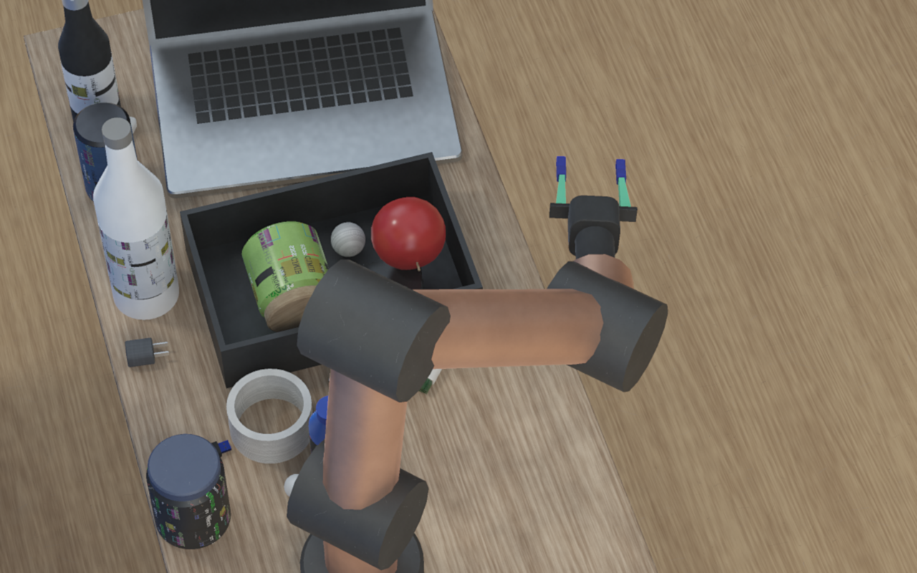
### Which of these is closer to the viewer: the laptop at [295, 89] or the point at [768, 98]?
The laptop at [295, 89].

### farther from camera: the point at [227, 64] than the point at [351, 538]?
Yes.

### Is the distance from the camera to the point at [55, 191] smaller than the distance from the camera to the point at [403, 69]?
No.

